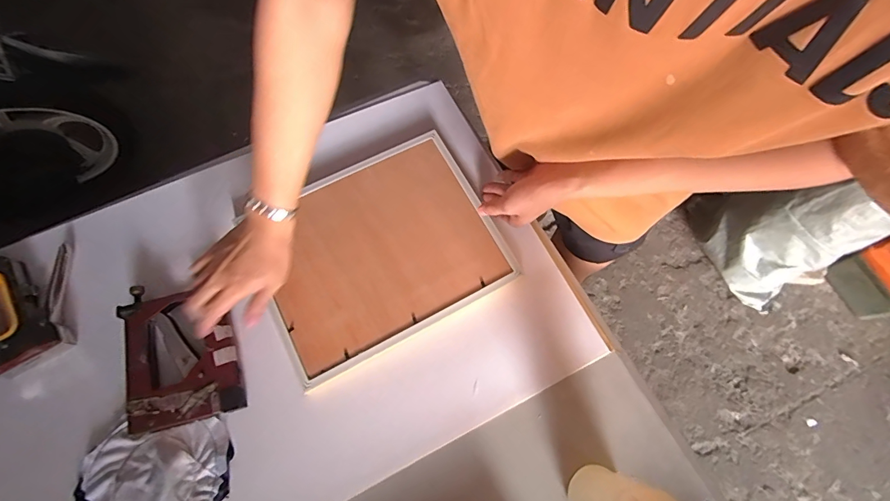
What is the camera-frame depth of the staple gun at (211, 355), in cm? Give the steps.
Edge pixels: (142, 285), (142, 433)
True size parallel to the image plane ≈ 18.5 cm
Size in pixels = 433 - 285 = 148 px
Focal length ≈ 410 px
Distance from the camera = focal length * true size / size in pixels = 410 * 18.5 / 148 = 51.2 cm
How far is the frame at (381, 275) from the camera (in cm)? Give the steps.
Edge pixels: (283, 337), (494, 222)
True size parallel to the image plane ≈ 33.6 cm
Size in pixels = sqrt((494 - 283)^2 + (337 - 222)^2) = 240 px
Distance from the camera = focal length * true size / size in pixels = 410 * 33.6 / 240 = 57.4 cm
